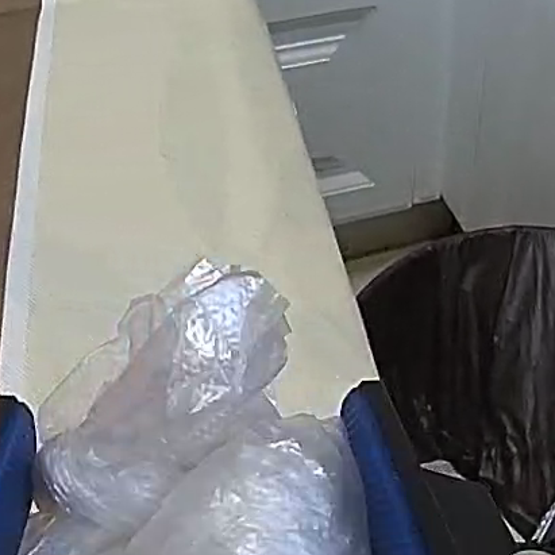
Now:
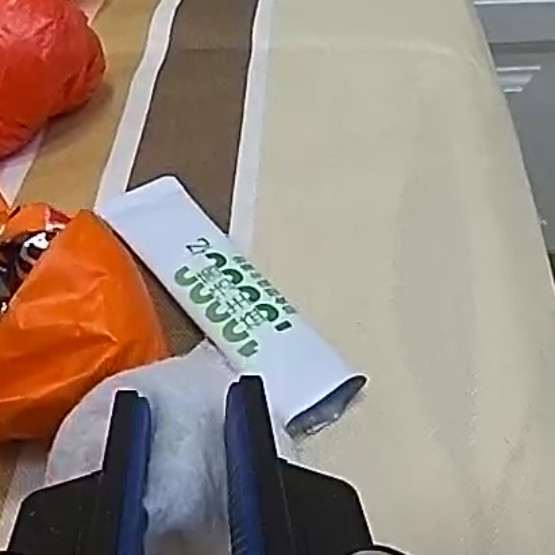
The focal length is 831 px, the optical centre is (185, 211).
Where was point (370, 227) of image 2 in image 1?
[138, 112]
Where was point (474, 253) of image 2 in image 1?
[225, 117]
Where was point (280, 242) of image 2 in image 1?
[64, 132]
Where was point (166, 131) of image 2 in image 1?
out of view
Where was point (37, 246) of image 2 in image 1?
moved
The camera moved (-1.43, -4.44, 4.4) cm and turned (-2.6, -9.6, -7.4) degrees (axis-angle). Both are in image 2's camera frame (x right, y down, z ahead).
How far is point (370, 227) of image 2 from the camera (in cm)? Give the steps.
In image 1: (138, 112)
Lens distortion: small
Without the rotation = (138, 112) rotated by (2.6, 9.6, 7.4) degrees = (293, 77)
Parallax in y = 77 - 227 = -150 px
Pixels from centre = 77 - 211 = -134 px
Depth = (focal length * move down - pixels from centre * move ahead) / parallax = (831 * (-4.44) - (-134) * 4.4) / (-150) = (-3689.64 - (-589.6)) / (-150) = -3100.04 / (-150) = 20.7 cm
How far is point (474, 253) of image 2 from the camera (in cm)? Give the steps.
In image 1: (225, 117)
Lens distortion: too large to triangulate
Estimated depth ≈ 19.4 cm
